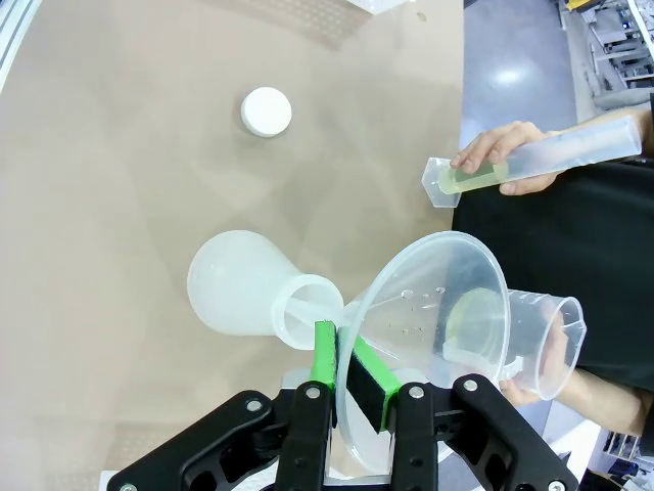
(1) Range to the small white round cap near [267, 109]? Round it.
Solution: The small white round cap near [267, 109] sits about 14 in away.
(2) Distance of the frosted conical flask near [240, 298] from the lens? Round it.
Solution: Roughly 10 in from the viewpoint.
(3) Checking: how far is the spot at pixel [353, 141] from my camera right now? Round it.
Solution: Looks like 17 in.
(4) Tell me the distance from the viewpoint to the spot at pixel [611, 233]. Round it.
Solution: Depth: 15 in.
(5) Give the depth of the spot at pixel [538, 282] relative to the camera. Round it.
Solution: 18 in from the camera.
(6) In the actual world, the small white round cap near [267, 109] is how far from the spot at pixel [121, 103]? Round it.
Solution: roughly 6 in
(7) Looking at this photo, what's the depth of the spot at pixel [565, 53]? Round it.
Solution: Roughly 107 in from the viewpoint.
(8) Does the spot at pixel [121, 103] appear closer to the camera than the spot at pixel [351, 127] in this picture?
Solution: Yes.
